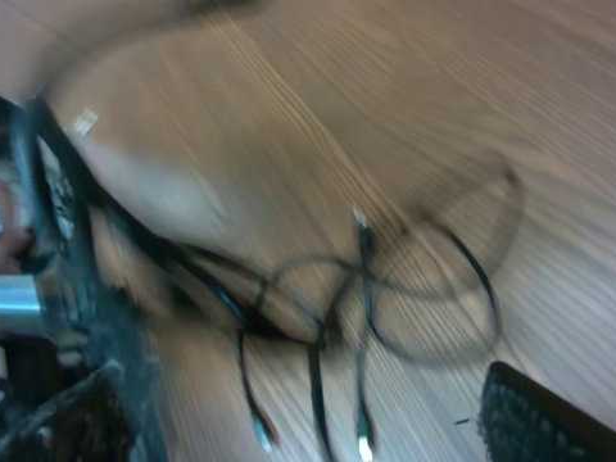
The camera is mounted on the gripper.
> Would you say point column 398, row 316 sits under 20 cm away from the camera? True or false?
false
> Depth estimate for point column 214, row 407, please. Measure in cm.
approx. 44.6 cm
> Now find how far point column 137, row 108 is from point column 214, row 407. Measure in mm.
approx. 532 mm
